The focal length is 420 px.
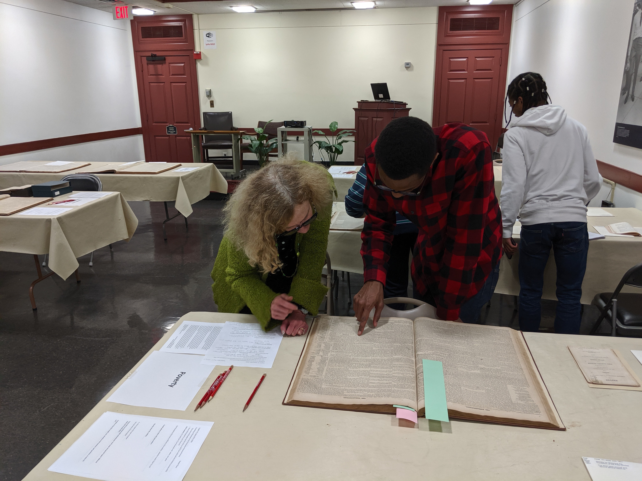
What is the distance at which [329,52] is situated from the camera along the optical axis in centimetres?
761

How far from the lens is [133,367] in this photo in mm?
1085

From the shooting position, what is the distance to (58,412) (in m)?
2.01

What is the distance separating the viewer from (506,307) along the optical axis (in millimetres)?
2953

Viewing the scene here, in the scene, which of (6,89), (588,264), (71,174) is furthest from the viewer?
(6,89)

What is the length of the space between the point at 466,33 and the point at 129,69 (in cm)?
633

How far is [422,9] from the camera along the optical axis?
283 inches

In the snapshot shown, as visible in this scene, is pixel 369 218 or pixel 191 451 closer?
pixel 191 451

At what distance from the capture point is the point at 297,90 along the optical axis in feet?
25.8

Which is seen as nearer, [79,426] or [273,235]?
[79,426]

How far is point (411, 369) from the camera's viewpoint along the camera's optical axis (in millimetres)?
1038

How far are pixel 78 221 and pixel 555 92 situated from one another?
16.8 feet

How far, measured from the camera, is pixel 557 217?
6.18 feet

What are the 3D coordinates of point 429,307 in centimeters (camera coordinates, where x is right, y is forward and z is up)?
(35, 137, -22)

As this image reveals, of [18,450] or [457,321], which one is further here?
[18,450]

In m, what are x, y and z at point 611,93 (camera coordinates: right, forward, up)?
(2.38, 3.42, 1.20)

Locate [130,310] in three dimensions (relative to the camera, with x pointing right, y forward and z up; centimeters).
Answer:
(-138, 303, -51)

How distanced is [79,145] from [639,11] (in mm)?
7418

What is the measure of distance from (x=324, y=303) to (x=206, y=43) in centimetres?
671

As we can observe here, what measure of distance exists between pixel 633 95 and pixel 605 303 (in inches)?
73.7

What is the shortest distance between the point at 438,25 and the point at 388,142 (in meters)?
7.30

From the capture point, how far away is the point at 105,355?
2.48m

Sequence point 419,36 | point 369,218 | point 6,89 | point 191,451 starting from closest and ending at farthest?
1. point 191,451
2. point 369,218
3. point 6,89
4. point 419,36
